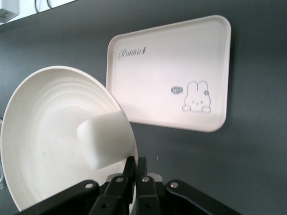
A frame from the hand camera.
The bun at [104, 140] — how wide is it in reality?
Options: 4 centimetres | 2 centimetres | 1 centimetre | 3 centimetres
4 centimetres
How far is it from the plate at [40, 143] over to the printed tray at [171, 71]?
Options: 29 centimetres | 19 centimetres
29 centimetres
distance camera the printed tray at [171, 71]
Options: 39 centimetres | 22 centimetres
39 centimetres
